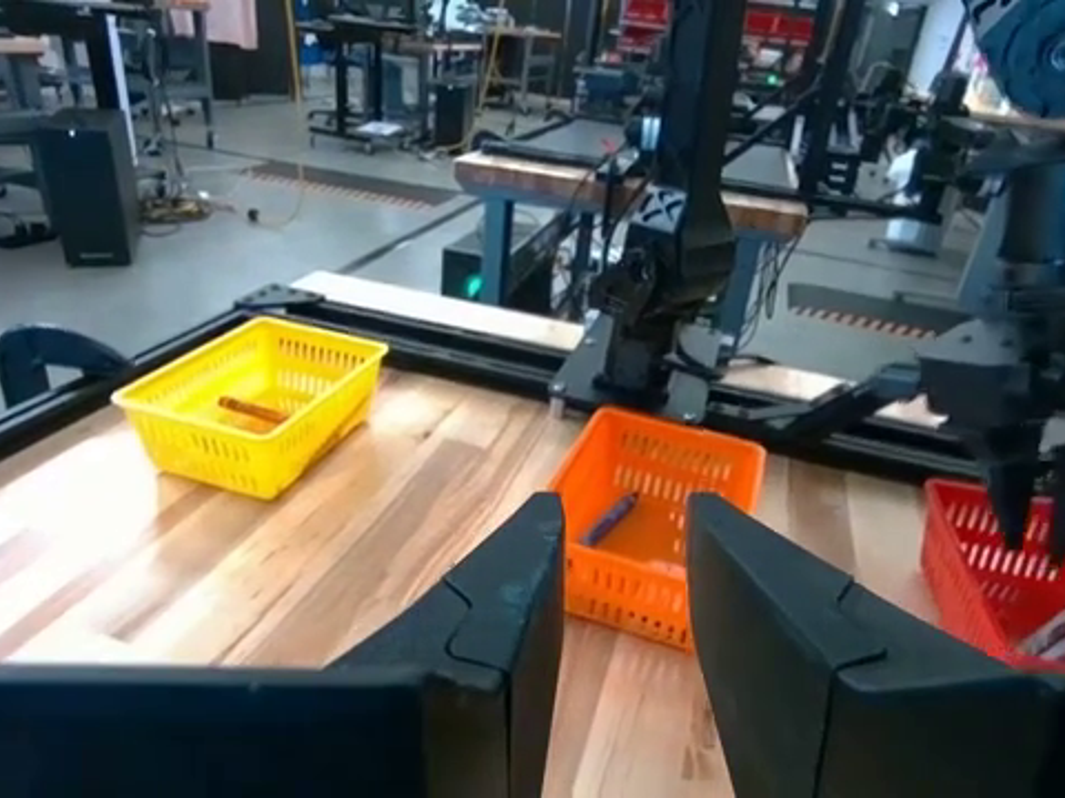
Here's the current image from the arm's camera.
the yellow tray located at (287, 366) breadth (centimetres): 16.9
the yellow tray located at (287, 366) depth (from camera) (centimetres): 56.3
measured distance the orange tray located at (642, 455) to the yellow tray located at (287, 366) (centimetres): 28.8
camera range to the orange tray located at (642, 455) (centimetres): 48.7
